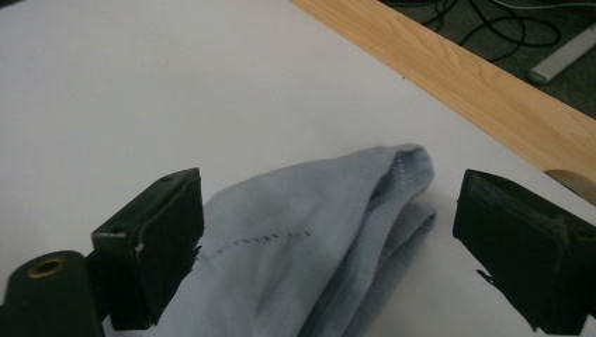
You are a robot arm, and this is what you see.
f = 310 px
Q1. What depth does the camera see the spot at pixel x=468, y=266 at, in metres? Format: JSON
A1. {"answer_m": 0.186}

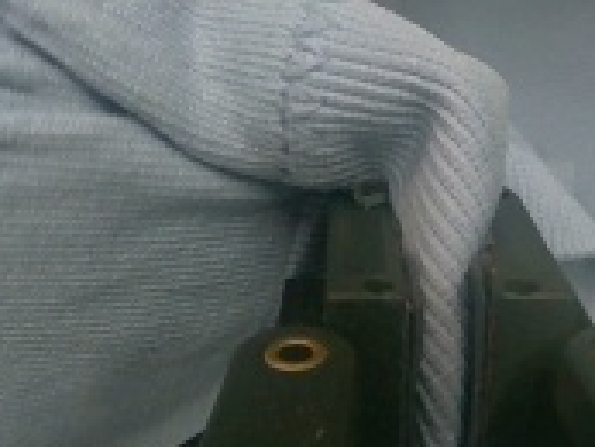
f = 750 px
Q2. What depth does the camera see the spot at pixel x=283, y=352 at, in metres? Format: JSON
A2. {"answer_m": 0.076}

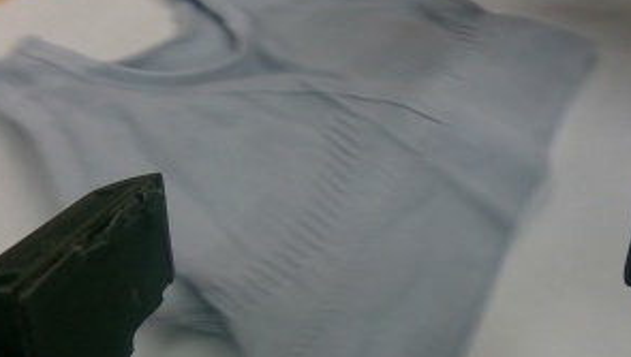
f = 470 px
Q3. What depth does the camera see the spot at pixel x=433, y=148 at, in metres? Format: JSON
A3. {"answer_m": 0.248}

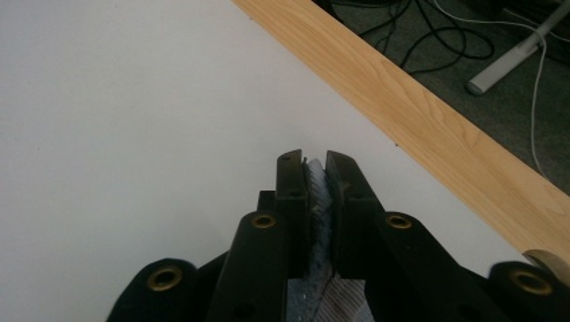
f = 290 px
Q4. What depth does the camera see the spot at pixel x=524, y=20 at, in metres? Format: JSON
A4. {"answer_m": 1.363}

